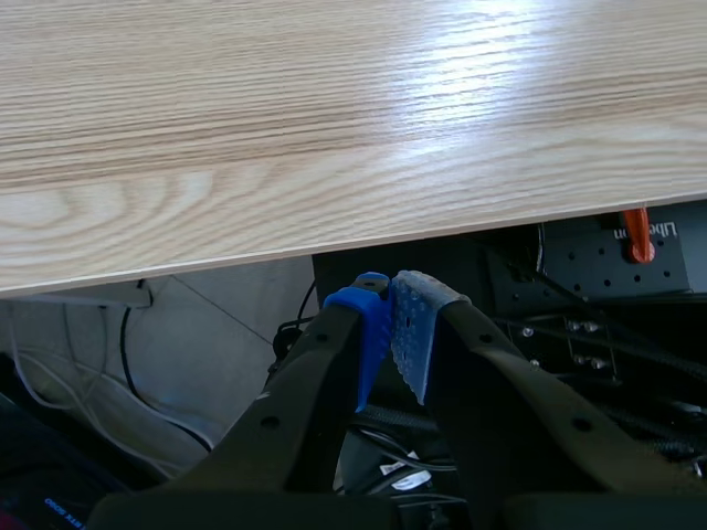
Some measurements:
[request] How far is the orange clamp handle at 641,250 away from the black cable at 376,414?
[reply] 29.2 cm.
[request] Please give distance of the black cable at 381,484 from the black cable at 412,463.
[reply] 3.9 cm.
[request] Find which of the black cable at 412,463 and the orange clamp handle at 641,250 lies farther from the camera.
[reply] The orange clamp handle.
